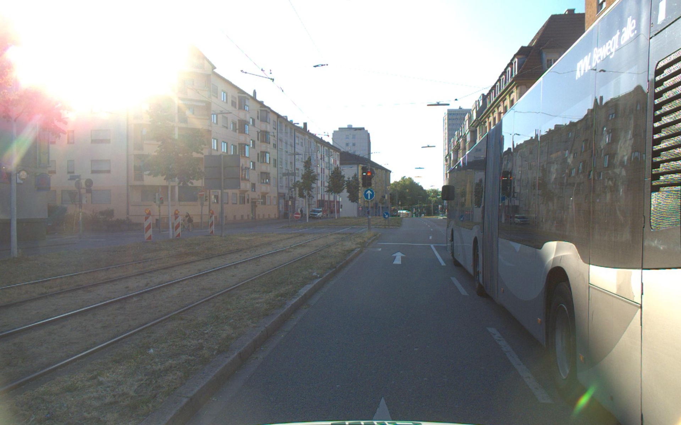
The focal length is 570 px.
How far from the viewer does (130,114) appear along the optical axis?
54734 millimetres

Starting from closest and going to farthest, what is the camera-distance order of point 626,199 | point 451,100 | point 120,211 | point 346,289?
point 626,199
point 346,289
point 451,100
point 120,211

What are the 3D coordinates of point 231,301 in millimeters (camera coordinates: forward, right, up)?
(8807, -1761, -1363)

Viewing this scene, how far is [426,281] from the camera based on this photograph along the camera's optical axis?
12.6m

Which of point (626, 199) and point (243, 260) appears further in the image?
point (243, 260)

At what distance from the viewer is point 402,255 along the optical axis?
19762 mm

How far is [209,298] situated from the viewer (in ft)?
30.6

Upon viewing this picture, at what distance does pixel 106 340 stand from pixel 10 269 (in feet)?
30.2

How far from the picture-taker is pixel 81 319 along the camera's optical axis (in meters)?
7.88

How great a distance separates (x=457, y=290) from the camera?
1108 centimetres

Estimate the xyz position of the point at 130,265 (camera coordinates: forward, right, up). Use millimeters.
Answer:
(15648, -5894, -1473)

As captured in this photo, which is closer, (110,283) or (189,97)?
(110,283)

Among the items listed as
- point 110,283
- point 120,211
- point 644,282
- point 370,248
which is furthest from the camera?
point 120,211

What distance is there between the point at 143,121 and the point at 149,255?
3868 centimetres

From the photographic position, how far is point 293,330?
23.9ft

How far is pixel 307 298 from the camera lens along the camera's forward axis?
30.7ft

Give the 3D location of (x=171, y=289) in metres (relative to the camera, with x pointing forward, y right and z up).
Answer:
(10.74, -3.26, -1.45)

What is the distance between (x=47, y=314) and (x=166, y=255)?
36.4 feet

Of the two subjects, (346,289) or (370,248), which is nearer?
(346,289)

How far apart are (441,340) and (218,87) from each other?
60359 millimetres

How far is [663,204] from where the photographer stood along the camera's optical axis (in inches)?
117

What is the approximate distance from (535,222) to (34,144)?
33.1 m

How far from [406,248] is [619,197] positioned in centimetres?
1971
